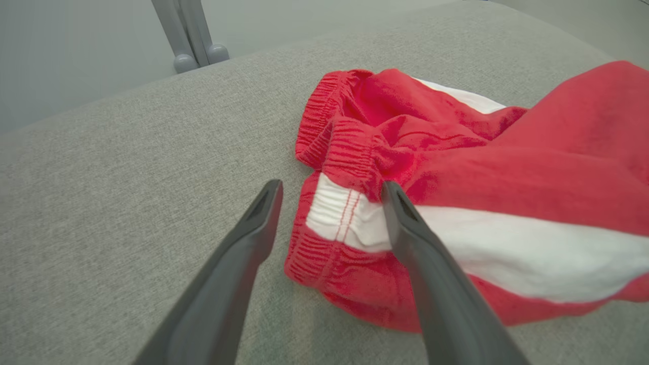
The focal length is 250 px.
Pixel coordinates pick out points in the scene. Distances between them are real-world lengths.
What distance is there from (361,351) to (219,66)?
27.9 centimetres

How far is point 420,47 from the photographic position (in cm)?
29.0

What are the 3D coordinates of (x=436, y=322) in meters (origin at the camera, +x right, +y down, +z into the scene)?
(0.028, 0.037, 0.060)

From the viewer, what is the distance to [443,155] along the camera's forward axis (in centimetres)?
10.7

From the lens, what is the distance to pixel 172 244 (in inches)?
5.29

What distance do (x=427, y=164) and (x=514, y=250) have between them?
0.143ft

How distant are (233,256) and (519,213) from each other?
0.104 m

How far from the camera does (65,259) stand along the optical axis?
125 mm

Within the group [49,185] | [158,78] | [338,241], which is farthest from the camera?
[158,78]

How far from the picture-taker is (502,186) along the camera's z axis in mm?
96

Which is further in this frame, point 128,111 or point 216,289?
point 128,111

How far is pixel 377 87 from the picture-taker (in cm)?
17.4

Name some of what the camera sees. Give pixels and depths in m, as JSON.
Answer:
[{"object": "garment", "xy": [506, 172], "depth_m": 0.098}]

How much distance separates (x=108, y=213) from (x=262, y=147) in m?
0.101

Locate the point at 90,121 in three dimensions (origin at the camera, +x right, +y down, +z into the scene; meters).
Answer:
(-0.192, -0.043, 0.194)

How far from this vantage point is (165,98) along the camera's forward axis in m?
0.215

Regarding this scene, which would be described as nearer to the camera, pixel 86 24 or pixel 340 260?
pixel 340 260

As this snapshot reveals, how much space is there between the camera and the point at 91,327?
10.9 centimetres
